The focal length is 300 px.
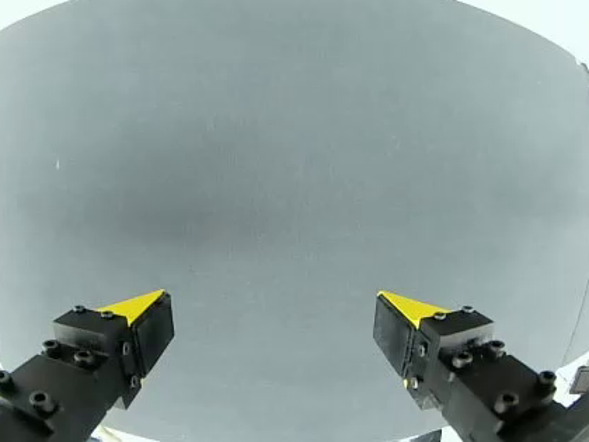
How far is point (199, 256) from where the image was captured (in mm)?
316

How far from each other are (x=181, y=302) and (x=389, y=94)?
34.1 centimetres

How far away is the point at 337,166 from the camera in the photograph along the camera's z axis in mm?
314

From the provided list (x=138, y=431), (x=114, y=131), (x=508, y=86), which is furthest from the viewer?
(x=138, y=431)

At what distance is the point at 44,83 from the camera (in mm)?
269

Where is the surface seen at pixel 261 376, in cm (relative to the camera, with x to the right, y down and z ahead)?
(-3.8, 20.0, 34.2)

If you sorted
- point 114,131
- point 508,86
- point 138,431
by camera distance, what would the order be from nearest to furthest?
point 114,131 < point 508,86 < point 138,431

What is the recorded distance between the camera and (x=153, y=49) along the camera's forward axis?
28.0 centimetres

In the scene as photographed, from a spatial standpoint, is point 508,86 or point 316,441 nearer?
point 508,86

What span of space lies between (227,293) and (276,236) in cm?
8.7

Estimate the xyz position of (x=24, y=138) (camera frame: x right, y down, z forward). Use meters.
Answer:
(-0.380, -0.108, 0.277)

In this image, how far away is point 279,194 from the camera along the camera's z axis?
0.31m

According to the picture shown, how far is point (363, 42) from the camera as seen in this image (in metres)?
0.30

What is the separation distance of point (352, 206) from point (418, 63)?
19.7 centimetres

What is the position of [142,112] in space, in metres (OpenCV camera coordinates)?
(-0.172, -0.121, 0.290)

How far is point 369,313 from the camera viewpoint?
0.34 m

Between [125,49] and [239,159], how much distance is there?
207mm

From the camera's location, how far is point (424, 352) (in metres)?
0.08

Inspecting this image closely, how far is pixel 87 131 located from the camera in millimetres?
286

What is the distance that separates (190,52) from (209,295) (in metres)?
0.28

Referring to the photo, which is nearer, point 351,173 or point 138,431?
point 351,173

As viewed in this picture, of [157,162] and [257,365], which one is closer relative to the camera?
[157,162]

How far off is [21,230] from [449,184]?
0.59 m
